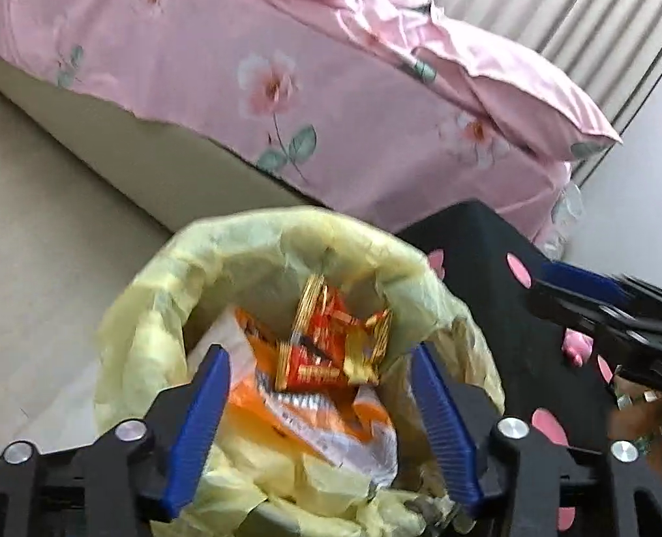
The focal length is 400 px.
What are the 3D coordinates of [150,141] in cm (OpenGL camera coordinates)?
(-35.7, 25.2, -70.9)

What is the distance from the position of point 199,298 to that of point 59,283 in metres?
0.645

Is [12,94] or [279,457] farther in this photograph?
[12,94]

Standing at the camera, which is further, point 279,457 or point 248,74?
point 248,74

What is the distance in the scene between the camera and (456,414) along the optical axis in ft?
0.276

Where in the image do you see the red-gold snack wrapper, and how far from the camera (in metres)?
(328, 348), 0.264 metres

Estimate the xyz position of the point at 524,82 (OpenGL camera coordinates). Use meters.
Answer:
(0.267, 0.252, -0.461)

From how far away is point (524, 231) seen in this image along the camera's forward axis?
22.35 inches

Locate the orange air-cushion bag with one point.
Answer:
[322, 414]

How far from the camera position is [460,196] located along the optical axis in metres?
0.569

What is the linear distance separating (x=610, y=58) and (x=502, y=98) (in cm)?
198.5

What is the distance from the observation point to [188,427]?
0.080m

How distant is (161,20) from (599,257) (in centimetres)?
183.4

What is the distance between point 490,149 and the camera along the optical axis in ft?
1.705

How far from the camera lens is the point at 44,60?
0.691 meters

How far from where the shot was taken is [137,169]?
2.512 ft

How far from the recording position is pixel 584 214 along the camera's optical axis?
1838 millimetres

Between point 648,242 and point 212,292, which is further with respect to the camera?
point 648,242

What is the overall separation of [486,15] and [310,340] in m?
2.260
